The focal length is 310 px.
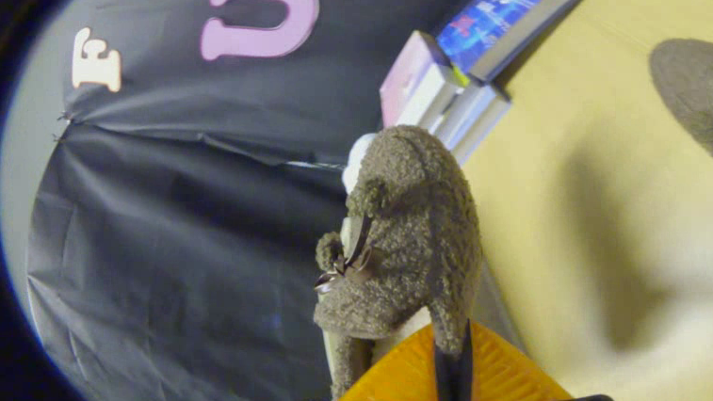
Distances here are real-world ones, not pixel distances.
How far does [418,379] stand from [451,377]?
0.013 meters

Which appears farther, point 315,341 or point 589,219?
point 315,341

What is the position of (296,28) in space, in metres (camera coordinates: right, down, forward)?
(-0.189, -0.476, 0.652)

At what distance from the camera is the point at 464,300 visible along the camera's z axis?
0.383ft

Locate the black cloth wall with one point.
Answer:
[177,232]

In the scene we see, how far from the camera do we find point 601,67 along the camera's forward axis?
0.209 metres

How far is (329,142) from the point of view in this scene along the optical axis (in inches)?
38.85

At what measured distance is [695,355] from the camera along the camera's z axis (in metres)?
0.085

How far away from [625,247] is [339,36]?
0.764m

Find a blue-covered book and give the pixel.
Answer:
(516,6)

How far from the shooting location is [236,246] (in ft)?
2.619

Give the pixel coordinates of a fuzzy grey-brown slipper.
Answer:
(413, 232)

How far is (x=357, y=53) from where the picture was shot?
2.346 ft

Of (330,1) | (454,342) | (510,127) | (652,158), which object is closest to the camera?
(454,342)

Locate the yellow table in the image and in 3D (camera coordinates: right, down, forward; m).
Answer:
(657,279), at (0.215, 0.070, 0.139)

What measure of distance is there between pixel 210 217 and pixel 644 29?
3.224 ft

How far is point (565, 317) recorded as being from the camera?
0.220 m

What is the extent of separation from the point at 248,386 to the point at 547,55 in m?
0.923

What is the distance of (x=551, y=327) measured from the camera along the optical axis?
0.233m

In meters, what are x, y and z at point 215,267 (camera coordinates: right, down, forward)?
(-0.388, 0.191, 0.743)

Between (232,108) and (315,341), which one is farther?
(232,108)
